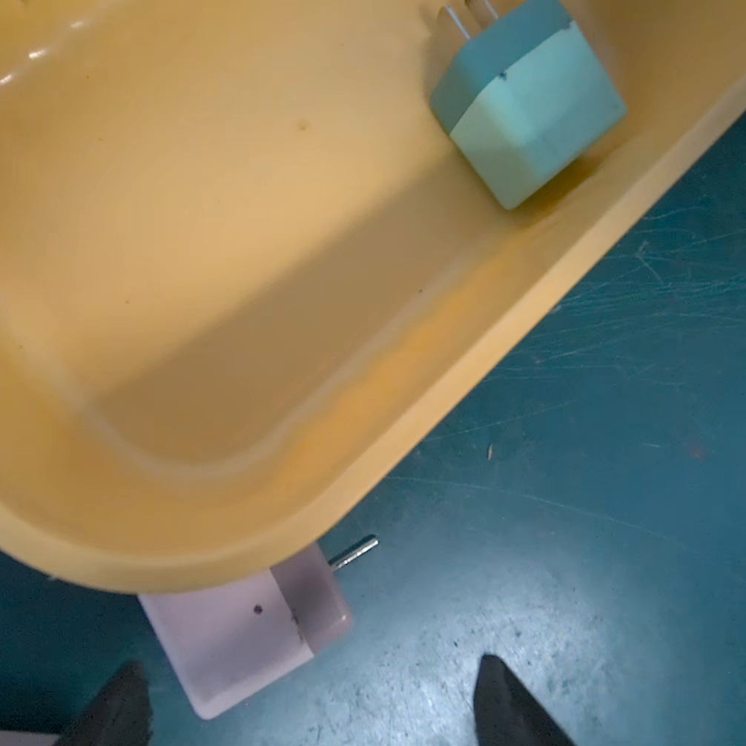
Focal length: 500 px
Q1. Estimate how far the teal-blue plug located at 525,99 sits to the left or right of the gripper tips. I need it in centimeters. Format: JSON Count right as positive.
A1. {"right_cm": 6.1}

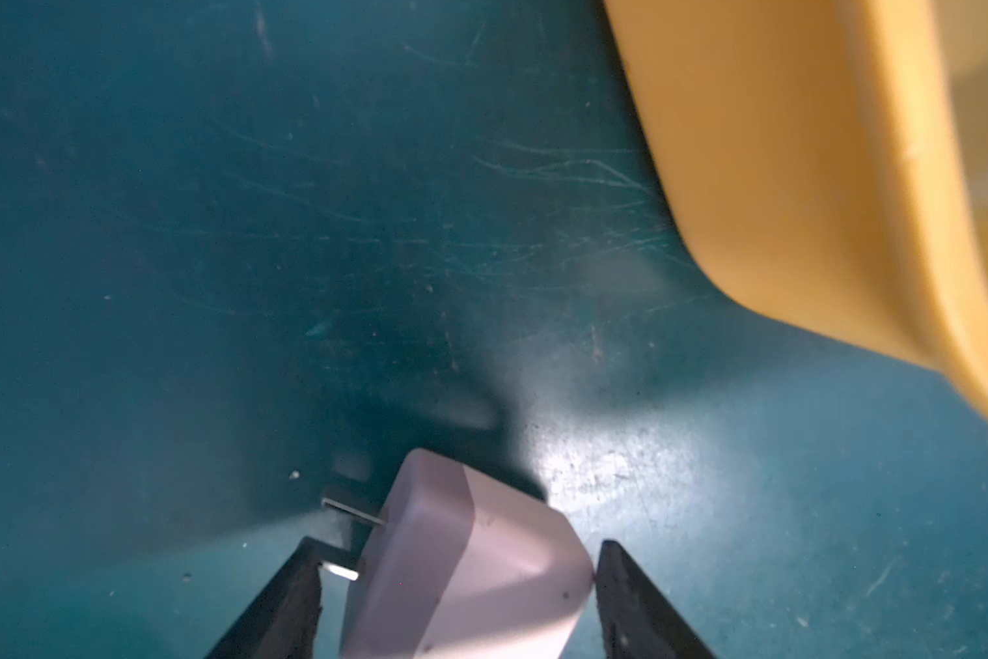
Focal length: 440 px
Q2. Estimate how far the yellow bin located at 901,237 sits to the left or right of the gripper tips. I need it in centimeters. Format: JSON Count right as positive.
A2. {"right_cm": 4.8}

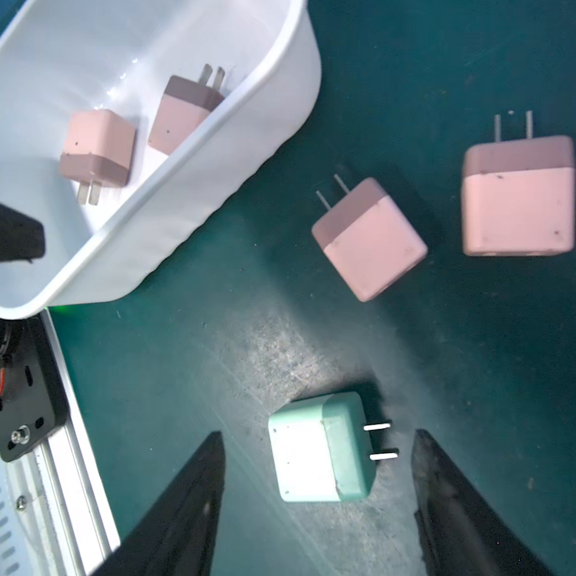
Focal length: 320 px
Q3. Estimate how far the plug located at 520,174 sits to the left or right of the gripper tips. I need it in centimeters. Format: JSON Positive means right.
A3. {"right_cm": 8.4}

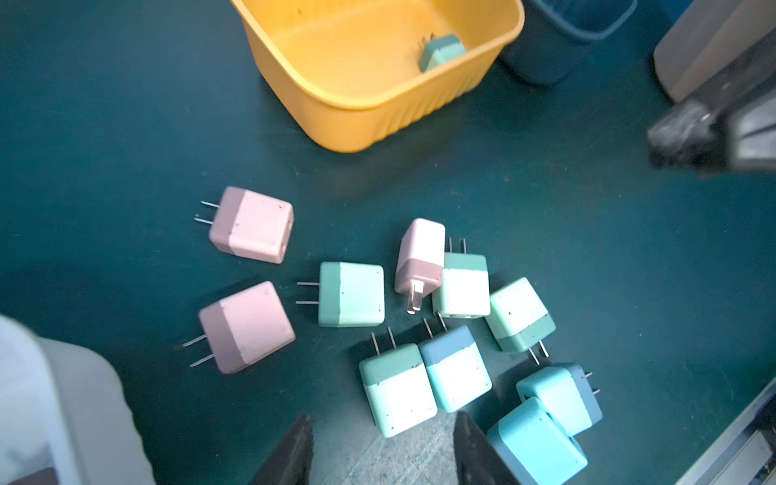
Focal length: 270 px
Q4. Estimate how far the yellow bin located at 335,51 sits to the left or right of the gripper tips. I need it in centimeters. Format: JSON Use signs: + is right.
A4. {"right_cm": -4.6}

